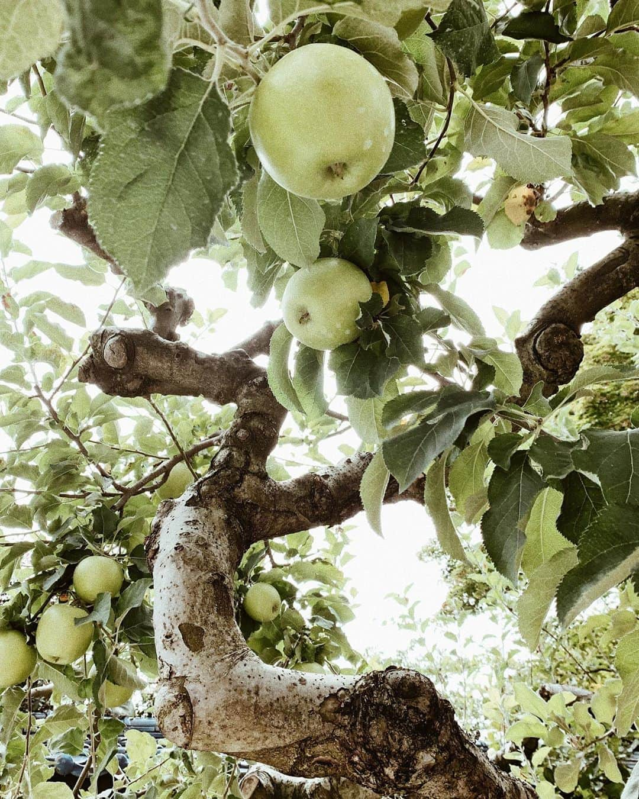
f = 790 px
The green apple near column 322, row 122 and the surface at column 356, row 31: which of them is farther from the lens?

The surface at column 356, row 31.

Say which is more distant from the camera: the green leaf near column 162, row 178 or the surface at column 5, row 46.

The green leaf near column 162, row 178.

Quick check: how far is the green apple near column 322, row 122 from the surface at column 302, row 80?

2.0 cm.

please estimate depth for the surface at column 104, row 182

32.9 cm.

